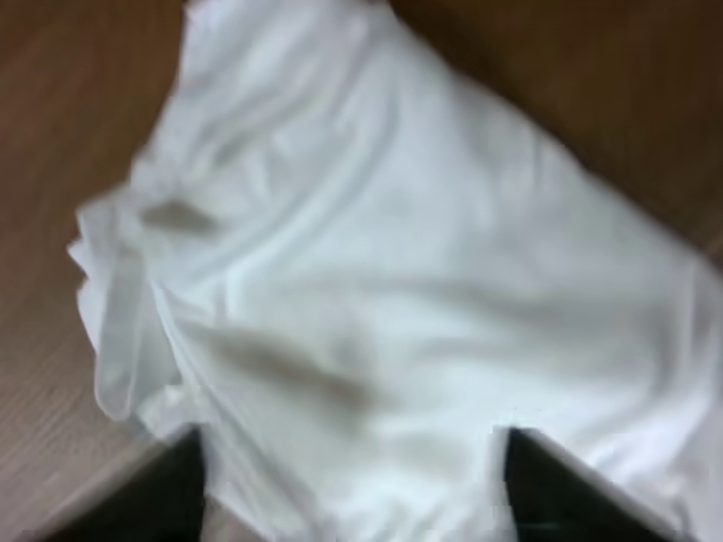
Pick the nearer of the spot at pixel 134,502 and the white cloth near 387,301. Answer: spot at pixel 134,502
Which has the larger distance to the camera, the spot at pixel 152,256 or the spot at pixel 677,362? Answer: spot at pixel 152,256
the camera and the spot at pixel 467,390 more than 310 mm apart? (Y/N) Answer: N.
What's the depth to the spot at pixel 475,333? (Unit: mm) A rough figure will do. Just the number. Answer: 156
